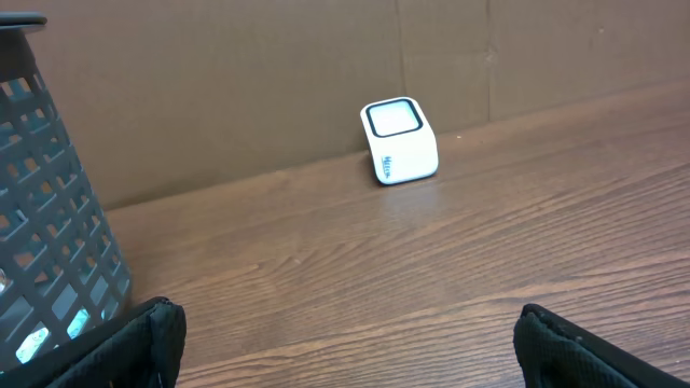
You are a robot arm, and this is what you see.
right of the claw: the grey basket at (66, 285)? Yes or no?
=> No
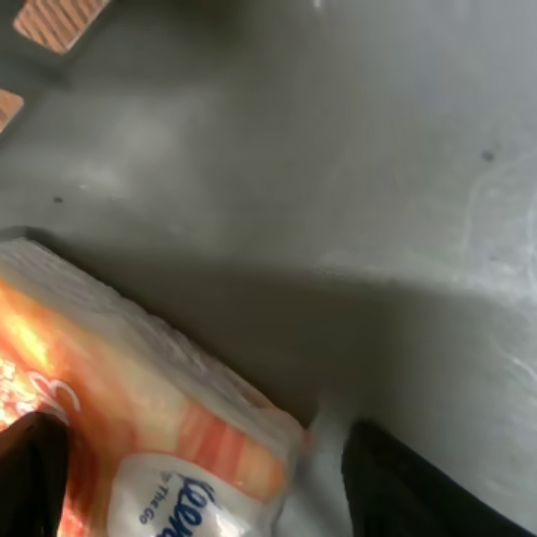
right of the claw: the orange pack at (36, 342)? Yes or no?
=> No
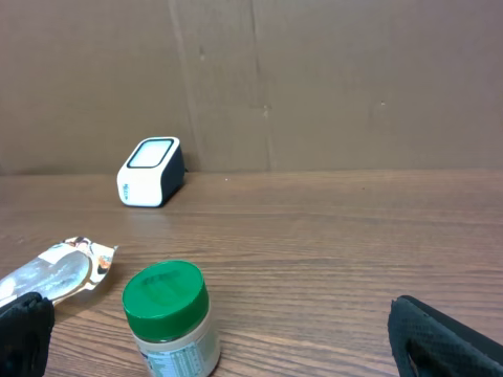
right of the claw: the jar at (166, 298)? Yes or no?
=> No
